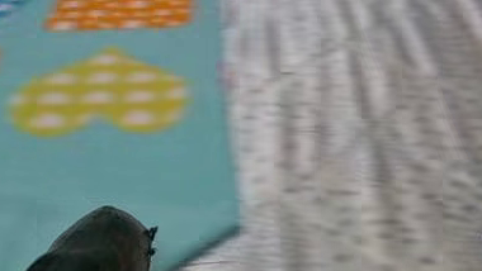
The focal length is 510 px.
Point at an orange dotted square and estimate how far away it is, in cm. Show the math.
Pixel: (98, 1)
Endpoints: (58, 0), (193, 0)
Size in the image = 193 - 58 = 135 px
Physical size ≈ 13.4 cm
Depth = focal length × physical size / size in the image = 510 × 13.4 / 135 = 50.6 cm
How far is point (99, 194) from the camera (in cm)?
31.9
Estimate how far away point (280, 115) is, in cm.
39.7
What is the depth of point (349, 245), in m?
0.311
